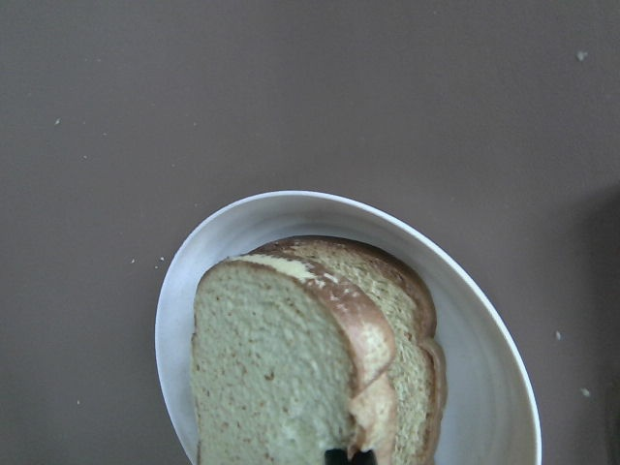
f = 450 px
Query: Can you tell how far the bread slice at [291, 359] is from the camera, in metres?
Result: 0.146 meters
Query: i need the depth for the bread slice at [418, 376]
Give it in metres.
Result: 0.191 meters
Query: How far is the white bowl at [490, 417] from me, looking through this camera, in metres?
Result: 0.190 meters
